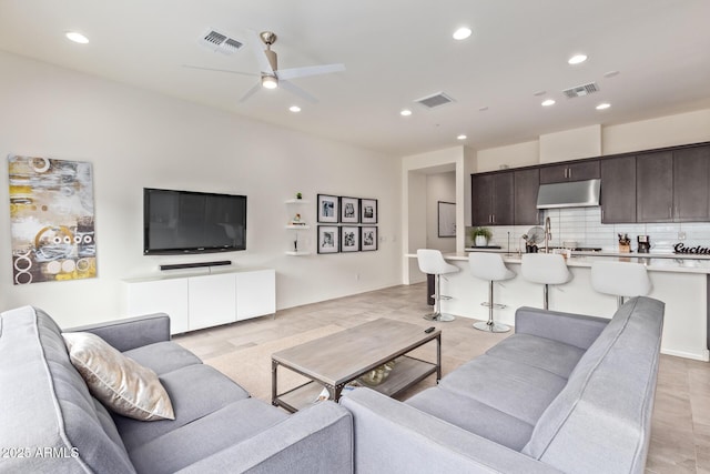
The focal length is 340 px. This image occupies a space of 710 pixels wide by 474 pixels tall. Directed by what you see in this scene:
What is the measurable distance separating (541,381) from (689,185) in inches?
195

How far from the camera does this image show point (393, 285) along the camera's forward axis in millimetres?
7324

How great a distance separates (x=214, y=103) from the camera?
14.2 feet

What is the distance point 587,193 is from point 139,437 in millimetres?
6263

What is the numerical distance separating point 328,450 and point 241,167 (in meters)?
4.38

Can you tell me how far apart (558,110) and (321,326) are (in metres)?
4.38

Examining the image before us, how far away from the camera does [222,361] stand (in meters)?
3.21

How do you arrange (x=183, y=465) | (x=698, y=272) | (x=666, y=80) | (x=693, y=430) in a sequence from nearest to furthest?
(x=183, y=465)
(x=693, y=430)
(x=698, y=272)
(x=666, y=80)

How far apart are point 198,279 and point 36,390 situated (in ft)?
10.7

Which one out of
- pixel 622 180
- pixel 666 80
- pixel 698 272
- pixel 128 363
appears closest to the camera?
pixel 128 363

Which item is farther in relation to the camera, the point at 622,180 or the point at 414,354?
the point at 622,180

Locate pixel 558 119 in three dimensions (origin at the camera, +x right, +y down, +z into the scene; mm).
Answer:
(3058, -1767, 5039)

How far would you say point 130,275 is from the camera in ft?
12.6

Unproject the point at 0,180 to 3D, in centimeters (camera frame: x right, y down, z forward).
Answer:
(-329, -53, 311)

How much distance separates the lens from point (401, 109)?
4.57 m

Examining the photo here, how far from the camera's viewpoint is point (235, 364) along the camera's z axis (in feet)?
10.3

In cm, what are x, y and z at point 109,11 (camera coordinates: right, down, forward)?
(-185, -169, 252)

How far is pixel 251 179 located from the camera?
489 centimetres

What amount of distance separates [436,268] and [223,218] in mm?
2971

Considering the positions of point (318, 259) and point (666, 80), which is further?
point (318, 259)

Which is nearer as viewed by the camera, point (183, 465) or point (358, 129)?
point (183, 465)

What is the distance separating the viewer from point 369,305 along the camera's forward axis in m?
5.52

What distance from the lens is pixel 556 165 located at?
5742mm
